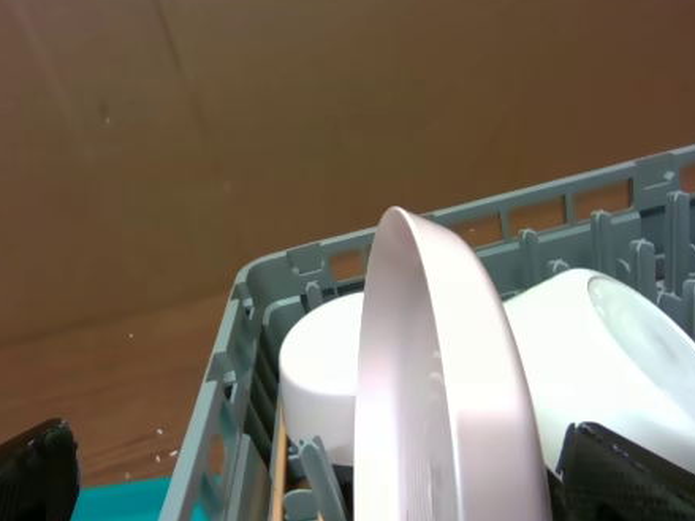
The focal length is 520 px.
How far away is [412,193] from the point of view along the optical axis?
610 millimetres

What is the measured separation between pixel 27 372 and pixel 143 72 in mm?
371

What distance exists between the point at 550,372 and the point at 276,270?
0.262 meters

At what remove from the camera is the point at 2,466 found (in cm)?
7.1

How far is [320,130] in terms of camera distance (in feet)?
1.888

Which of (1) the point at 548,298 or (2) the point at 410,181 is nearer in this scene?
(1) the point at 548,298

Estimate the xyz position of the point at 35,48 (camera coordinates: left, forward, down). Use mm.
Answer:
(331, 524, -226)

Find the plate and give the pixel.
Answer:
(444, 388)

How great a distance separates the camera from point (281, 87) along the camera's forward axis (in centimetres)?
55.4

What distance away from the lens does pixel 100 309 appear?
65.5 centimetres

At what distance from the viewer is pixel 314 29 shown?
0.532 m

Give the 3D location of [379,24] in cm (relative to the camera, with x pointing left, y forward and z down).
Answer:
(-3.2, 53.4, -24.5)

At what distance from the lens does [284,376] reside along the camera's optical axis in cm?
28.9

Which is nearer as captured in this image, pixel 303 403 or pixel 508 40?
pixel 303 403

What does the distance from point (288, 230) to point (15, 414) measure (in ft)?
1.151

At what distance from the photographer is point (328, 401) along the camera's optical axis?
0.264 m

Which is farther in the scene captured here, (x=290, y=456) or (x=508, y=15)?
(x=508, y=15)

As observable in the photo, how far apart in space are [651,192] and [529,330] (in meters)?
0.260
